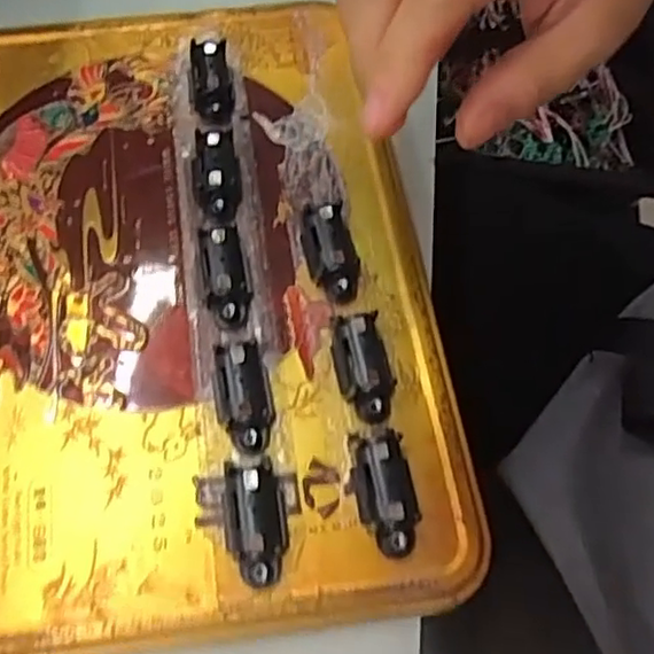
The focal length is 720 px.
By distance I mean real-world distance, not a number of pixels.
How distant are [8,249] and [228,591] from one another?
0.452 feet

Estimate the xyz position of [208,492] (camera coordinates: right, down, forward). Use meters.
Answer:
(-0.038, 0.051, 0.229)

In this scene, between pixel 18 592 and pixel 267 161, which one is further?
pixel 267 161

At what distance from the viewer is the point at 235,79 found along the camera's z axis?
0.923 feet

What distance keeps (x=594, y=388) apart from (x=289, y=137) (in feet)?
0.811

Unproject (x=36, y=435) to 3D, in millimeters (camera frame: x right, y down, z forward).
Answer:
(-94, 35, 229)

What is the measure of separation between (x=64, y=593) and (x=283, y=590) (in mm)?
65

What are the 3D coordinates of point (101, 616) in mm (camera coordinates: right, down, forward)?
(-67, 84, 216)

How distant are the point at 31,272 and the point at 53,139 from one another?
2.24 inches

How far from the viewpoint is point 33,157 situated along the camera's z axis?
0.856 ft

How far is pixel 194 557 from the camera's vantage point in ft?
0.733

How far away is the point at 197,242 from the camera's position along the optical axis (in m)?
0.249

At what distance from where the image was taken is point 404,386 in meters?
0.251

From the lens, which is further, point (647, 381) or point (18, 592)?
point (647, 381)

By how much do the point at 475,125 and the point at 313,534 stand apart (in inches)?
5.10

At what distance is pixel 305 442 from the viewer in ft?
0.783

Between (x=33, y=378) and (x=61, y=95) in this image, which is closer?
(x=33, y=378)

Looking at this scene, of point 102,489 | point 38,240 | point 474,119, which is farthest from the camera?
point 38,240

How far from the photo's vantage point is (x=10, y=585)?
216 mm

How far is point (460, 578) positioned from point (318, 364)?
7.6cm

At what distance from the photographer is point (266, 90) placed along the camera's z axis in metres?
0.284

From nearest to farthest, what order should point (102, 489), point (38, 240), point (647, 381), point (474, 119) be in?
point (474, 119), point (102, 489), point (38, 240), point (647, 381)

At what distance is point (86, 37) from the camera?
0.934 ft
